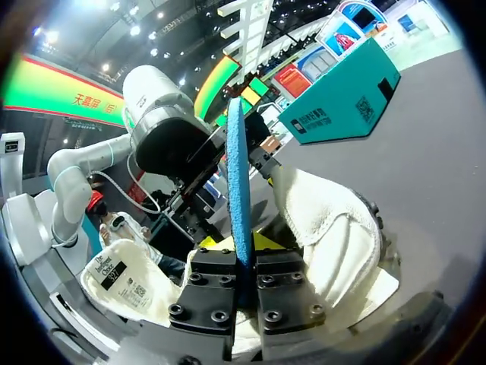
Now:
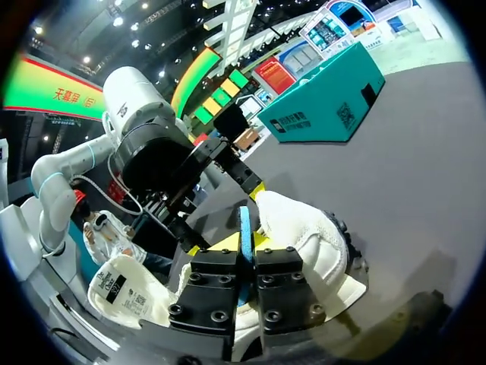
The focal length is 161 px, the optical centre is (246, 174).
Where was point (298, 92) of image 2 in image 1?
[316, 86]
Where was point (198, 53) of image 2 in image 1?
[217, 61]
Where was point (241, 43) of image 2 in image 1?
[259, 51]
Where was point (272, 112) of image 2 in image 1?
[292, 112]
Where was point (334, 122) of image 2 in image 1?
[354, 115]
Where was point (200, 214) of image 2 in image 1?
[218, 217]
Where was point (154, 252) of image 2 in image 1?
[170, 255]
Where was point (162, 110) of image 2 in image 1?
[180, 102]
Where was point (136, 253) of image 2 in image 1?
[151, 255]
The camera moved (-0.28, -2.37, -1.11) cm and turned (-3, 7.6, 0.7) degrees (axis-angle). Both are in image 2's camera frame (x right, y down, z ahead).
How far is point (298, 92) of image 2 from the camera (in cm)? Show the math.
In image 1: (316, 86)
Lens distortion: too large to triangulate
Depth ≈ 27.4 cm
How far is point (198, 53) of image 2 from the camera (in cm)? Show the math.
In image 1: (217, 61)
Lens distortion: too large to triangulate
Depth ≈ 567.5 cm
